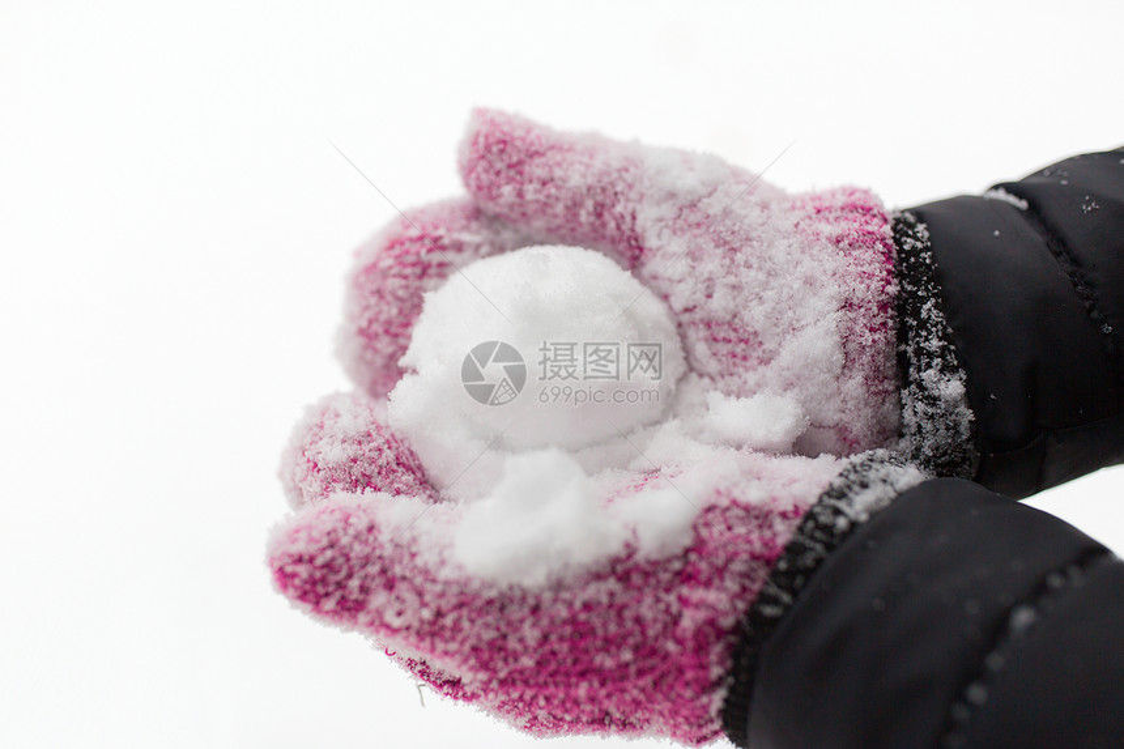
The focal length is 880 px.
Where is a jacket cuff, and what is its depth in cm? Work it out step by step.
Pixel: (929, 364)
Opposite edges: (903, 212), (950, 476)
Apparent size = √((950 - 903)² + (476 - 212)²) = 268 px
Physical size ≈ 8.5 cm
Depth = focal length × physical size / apparent size = 880 × 8.5 / 268 = 27.9 cm
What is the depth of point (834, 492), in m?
0.239
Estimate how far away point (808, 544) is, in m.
0.230
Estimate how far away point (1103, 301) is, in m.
0.285
